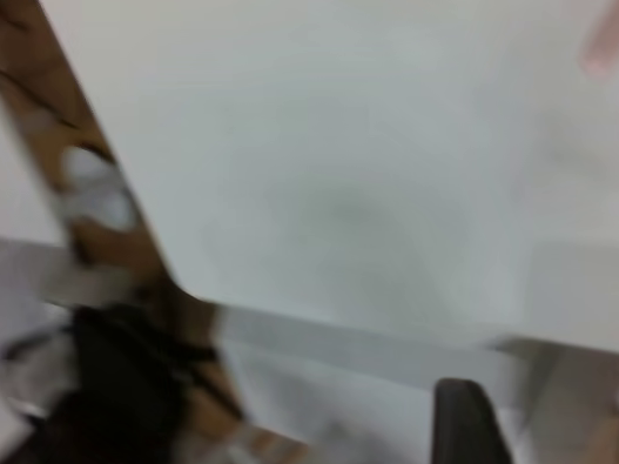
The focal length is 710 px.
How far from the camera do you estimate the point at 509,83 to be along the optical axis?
1.413ft

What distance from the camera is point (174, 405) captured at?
2.04m

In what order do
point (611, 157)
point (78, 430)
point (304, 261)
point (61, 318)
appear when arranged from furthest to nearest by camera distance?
point (61, 318), point (78, 430), point (304, 261), point (611, 157)

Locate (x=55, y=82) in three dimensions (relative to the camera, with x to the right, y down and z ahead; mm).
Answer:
(-739, -435, 2090)

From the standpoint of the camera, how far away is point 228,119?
627mm

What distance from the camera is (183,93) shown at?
0.65 meters

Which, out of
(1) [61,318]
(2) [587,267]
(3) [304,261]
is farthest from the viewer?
(1) [61,318]

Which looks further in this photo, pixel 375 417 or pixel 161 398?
pixel 161 398

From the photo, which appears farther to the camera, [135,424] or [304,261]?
[135,424]

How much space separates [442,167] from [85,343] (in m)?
1.75

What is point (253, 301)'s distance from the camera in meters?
0.77

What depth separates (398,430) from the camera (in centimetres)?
87.1

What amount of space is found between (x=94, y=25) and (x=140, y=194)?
196mm

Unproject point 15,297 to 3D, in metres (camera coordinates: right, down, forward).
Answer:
(-1.162, 0.261, 2.836)

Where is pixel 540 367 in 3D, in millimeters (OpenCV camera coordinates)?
(208, 122, 650)

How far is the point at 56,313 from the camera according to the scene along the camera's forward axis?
8.727 ft

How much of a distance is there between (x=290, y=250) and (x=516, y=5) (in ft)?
1.10

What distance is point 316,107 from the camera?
54.9 cm

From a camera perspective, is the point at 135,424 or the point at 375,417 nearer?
the point at 375,417

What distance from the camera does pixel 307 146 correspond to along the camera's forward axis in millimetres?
580

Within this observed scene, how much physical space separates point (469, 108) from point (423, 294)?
18.1 centimetres

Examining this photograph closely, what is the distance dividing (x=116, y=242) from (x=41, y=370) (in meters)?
0.58

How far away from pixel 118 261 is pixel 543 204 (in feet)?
7.28
